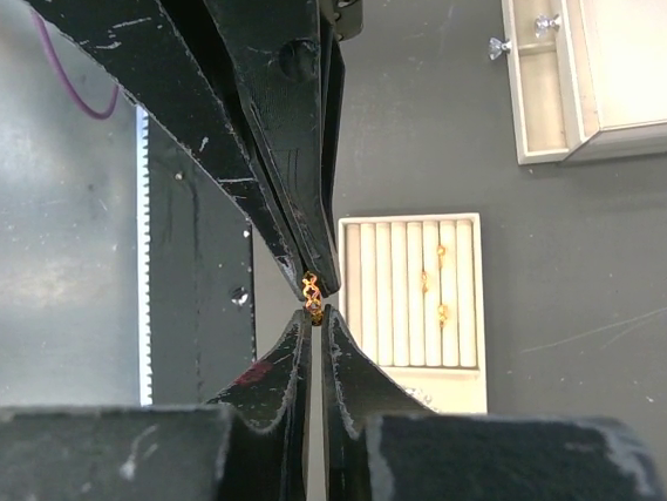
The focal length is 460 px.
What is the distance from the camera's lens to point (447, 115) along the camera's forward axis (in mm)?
467

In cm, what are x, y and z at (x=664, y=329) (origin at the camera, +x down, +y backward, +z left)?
(7.3, -42.1, -30.6)

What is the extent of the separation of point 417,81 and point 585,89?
6.21 inches

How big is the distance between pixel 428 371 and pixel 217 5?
401mm

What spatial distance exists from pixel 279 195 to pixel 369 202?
359 millimetres

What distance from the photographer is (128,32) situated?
0.264 ft

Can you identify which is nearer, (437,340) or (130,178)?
(437,340)

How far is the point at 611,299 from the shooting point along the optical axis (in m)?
0.430

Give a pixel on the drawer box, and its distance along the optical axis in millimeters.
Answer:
(635, 53), 401 millimeters

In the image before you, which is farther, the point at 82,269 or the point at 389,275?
the point at 82,269

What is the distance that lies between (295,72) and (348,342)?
0.205 feet

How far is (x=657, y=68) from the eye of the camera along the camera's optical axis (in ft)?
1.304

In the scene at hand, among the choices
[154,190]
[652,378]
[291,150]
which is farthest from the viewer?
[154,190]

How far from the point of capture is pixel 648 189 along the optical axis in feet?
1.419

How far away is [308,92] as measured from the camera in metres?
0.099

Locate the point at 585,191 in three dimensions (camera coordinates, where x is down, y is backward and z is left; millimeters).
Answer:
(-56, -441, -242)

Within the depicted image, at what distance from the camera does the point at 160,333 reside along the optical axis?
0.489 metres

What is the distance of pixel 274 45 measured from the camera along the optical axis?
0.089m
